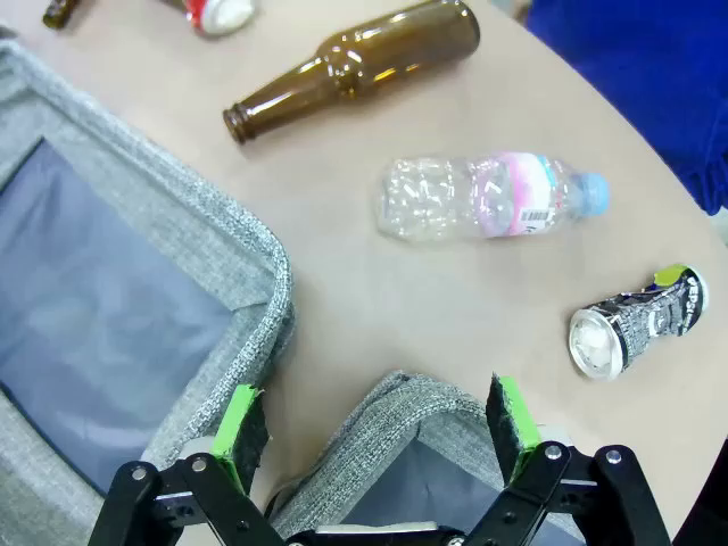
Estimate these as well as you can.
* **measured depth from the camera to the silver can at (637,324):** 24 cm
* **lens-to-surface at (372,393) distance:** 25 cm
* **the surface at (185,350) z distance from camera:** 24 cm
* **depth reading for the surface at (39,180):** 23 cm
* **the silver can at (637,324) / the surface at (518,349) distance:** 9 cm
